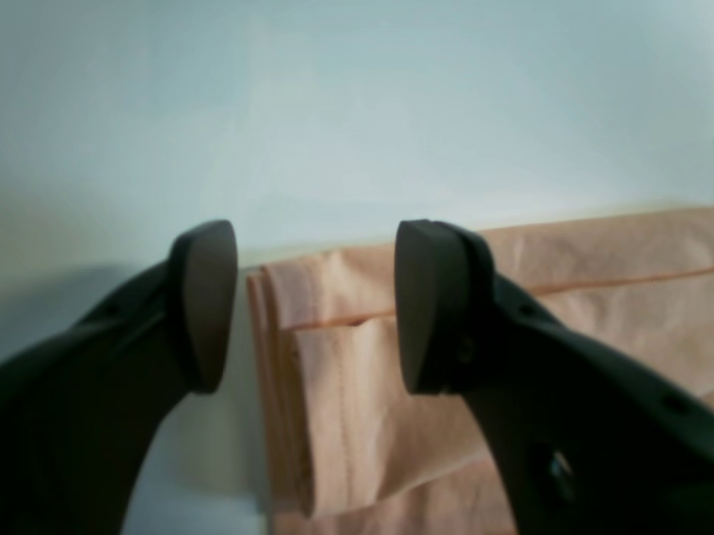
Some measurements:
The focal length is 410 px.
<question>Checking: how far is pixel (417, 53) from my camera right now?
a. 17 centimeters
b. 38 centimeters</question>
<answer>a.</answer>
<question>Checking: how far is pixel (513, 151) from my camera right now?
a. 18 centimeters
b. 29 centimeters</question>
<answer>a.</answer>
<question>Checking: how far is pixel (109, 24) from my camera right now?
a. 10 centimeters
b. 15 centimeters</question>
<answer>b.</answer>
<question>Checking: how far is pixel (490, 400) from my camera right now?
a. 4 centimeters
b. 9 centimeters</question>
<answer>b.</answer>
<question>Checking: how far is pixel (685, 201) from my camera right now?
a. 20 centimeters
b. 13 centimeters
c. 5 centimeters
d. 8 centimeters</question>
<answer>a.</answer>
<question>Checking: how far is pixel (195, 126) from my camera right now?
a. 31 centimeters
b. 135 centimeters
c. 65 centimeters
d. 15 centimeters</question>
<answer>d.</answer>
<question>Let me know the depth of pixel (497, 147).
a. 18 centimeters
b. 25 centimeters
c. 36 centimeters</question>
<answer>a.</answer>
<question>What distance is there between pixel (490, 400) and pixel (497, 147)?
a. 13 centimeters
b. 19 centimeters</question>
<answer>a.</answer>
